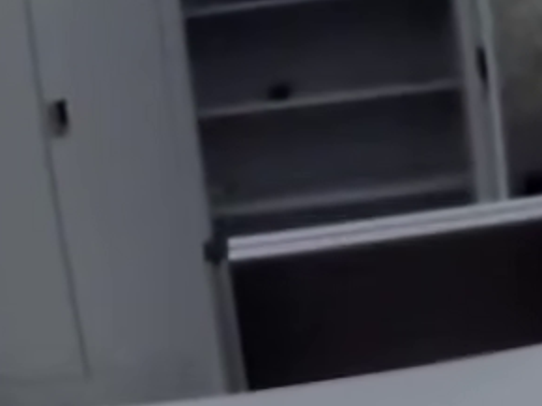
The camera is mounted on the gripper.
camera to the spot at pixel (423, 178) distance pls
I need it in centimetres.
Around 387.4 centimetres
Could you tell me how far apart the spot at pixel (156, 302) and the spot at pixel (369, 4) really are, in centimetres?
Around 136.0 centimetres
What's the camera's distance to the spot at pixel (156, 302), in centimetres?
Around 362.6 centimetres
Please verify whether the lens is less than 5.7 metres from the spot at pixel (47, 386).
Yes
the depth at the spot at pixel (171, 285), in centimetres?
Around 361.6 centimetres
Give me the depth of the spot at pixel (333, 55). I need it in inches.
Around 152.1 inches
